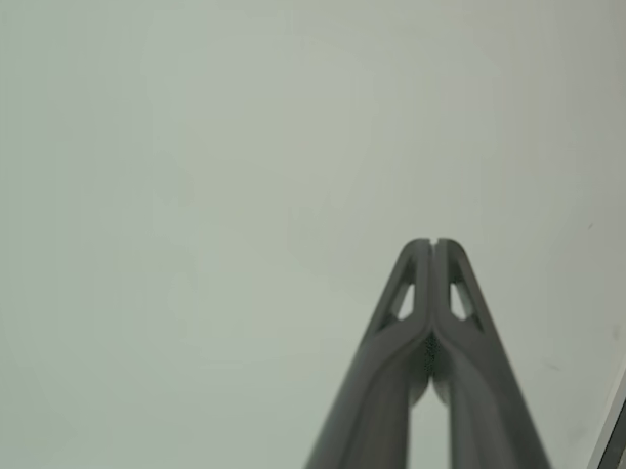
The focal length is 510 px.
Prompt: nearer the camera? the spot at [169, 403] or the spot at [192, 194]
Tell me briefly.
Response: Looks like the spot at [192, 194].

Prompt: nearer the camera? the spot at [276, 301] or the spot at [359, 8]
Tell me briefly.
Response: Looks like the spot at [359, 8].

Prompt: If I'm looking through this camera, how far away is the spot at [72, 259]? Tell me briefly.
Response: Maybe 80 centimetres.

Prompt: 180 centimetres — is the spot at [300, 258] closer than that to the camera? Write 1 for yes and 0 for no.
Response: 1

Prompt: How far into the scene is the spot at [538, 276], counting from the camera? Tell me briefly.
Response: 72 centimetres, roughly.

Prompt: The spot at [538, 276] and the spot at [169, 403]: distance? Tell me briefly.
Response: Somewhere around 66 centimetres.

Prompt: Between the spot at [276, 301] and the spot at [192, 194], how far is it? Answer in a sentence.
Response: I'd say 20 centimetres.

